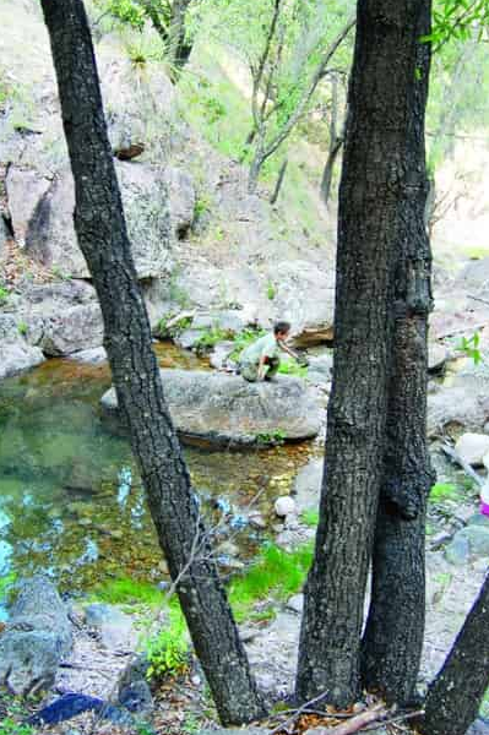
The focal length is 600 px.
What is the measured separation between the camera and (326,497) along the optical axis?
93.9 inches

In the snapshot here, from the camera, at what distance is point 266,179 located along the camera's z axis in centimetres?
1944

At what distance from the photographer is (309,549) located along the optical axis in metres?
5.57

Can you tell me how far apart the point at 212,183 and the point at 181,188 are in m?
2.18

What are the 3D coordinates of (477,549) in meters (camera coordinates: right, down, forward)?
(2.05, 1.60, 5.27)

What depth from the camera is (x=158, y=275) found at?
1363 cm

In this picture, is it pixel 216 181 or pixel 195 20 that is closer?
pixel 195 20

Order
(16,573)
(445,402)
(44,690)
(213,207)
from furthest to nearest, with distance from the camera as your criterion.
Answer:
(213,207) → (445,402) → (16,573) → (44,690)

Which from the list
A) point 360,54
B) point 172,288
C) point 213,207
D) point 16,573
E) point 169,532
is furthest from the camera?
point 213,207

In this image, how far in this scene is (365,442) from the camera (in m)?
2.28

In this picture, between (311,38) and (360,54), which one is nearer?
(360,54)

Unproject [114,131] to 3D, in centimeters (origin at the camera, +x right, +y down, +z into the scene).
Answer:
(-292, -531, 1347)

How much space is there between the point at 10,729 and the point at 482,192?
2758cm

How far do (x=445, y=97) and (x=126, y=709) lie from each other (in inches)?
774

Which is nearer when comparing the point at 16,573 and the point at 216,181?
the point at 16,573

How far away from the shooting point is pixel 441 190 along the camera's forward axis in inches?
952

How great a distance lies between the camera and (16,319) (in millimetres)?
11118

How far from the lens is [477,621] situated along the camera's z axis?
88.7 inches

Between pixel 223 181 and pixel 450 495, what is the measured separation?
1353cm

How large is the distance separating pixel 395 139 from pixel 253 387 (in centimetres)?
654

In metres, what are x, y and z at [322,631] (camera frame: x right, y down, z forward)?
(0.32, 1.09, 2.48)

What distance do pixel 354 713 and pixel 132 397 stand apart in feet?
5.33

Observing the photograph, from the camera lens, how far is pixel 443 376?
10.8m
